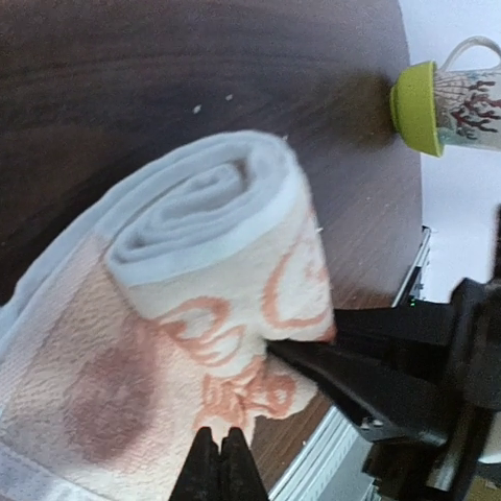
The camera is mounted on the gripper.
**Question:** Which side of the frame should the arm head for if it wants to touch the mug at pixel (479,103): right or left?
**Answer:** right

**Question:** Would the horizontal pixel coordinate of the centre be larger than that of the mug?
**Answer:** no

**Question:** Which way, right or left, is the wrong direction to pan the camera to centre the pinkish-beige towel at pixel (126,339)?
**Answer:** right

